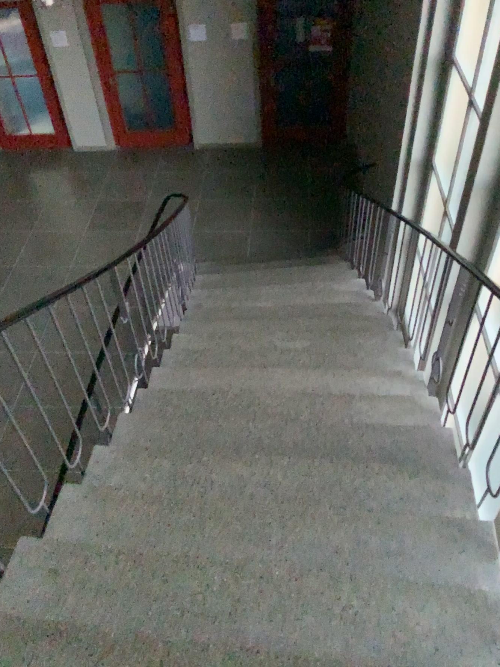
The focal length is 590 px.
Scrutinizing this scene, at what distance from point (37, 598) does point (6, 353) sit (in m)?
0.76

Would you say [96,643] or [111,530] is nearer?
[96,643]

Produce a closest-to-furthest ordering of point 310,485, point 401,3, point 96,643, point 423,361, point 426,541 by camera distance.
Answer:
point 96,643 → point 426,541 → point 310,485 → point 423,361 → point 401,3

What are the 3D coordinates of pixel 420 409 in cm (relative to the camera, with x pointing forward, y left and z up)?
(306, -87, -39)

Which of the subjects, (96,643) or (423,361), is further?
(423,361)

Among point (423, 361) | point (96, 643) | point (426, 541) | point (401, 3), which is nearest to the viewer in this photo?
point (96, 643)

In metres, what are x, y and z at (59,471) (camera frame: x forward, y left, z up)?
(2.33, 0.74, -0.54)

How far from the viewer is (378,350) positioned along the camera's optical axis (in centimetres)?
386

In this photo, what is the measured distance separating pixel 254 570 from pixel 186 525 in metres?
0.34

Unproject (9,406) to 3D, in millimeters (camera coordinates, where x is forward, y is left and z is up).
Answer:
(1906, 774, -235)

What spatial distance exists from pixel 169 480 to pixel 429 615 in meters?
1.10

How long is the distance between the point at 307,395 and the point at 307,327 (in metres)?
1.14

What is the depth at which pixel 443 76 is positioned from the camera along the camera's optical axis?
434 cm

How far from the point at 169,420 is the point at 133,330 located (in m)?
0.62

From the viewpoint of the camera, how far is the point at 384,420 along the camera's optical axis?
2.96 m

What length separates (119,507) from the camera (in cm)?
226

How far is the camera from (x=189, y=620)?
69.1 inches

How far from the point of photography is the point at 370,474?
2516 millimetres

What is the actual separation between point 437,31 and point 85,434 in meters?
3.76

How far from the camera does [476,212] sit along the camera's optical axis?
10.8 feet

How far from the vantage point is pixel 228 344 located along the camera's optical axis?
4.02 metres

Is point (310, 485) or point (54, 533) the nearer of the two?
point (54, 533)

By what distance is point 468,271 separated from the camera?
9.14 ft
